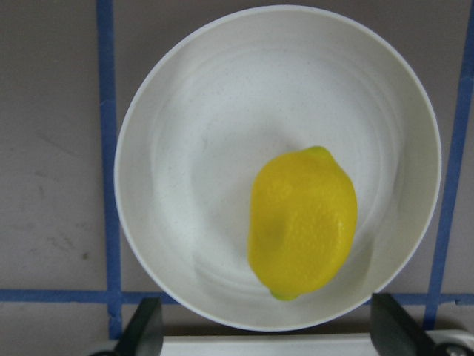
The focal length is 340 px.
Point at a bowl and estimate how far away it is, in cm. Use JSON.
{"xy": [267, 81], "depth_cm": 21.4}
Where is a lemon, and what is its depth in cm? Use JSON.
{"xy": [308, 230], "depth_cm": 20.4}
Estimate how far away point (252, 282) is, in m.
0.24
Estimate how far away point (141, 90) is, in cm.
20.3
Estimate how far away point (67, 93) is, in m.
0.21
